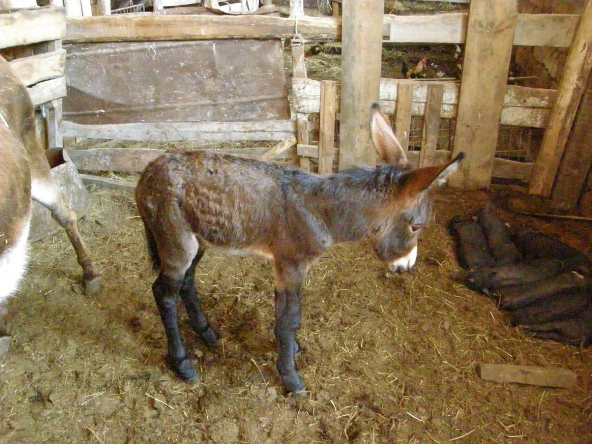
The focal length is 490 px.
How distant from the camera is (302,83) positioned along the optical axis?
529 cm

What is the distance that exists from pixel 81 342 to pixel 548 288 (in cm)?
366

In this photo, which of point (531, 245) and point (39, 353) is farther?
point (531, 245)

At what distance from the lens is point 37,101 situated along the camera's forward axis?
4676 mm

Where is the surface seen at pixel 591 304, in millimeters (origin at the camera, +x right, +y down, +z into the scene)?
(2326, 648, 3873)

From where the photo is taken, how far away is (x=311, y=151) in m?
5.60

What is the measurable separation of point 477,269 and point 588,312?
0.88 metres

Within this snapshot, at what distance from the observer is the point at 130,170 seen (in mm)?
5910

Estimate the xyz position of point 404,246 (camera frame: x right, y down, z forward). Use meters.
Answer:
(0.68, 0.15, 3.10)

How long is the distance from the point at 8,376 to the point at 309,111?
3.74m

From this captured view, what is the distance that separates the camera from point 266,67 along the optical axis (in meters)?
5.57

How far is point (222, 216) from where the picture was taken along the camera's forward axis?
2977 millimetres

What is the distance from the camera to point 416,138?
6137 mm

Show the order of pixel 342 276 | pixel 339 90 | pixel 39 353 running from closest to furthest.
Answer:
pixel 39 353, pixel 342 276, pixel 339 90

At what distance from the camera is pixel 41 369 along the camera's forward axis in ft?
11.4

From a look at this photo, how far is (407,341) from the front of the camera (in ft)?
12.3

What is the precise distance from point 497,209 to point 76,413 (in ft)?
14.3

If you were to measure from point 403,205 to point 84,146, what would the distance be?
4.86 m

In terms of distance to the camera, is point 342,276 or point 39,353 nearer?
point 39,353

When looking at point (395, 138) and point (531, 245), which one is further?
point (531, 245)

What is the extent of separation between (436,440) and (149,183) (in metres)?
2.36

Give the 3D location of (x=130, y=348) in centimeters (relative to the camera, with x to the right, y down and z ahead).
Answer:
(-123, 94, 365)

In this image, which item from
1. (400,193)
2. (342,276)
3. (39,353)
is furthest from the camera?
(342,276)
